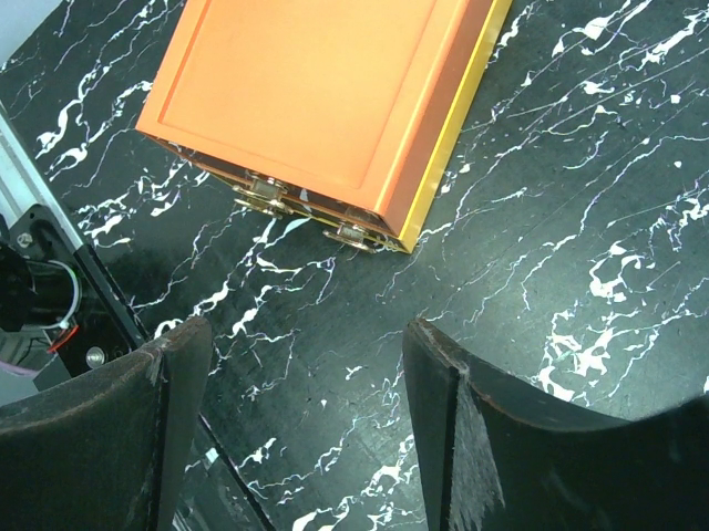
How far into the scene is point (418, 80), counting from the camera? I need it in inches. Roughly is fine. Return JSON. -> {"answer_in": 10}
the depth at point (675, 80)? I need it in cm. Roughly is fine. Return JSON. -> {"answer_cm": 36}
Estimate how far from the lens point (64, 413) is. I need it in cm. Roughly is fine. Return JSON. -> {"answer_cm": 7}
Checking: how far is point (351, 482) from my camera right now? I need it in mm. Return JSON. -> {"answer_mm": 375}
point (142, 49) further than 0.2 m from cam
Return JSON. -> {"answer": true}
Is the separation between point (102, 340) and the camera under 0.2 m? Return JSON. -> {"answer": false}
